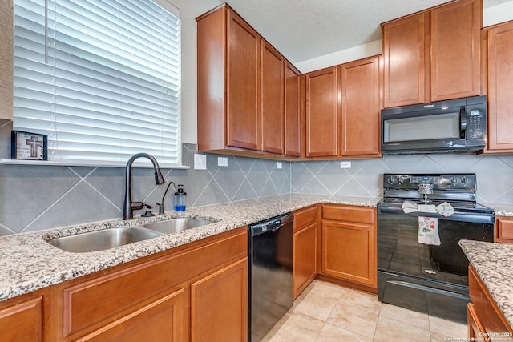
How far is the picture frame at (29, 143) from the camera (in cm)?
103.3
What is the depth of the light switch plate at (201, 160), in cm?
188.5
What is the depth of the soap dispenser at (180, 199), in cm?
165.5
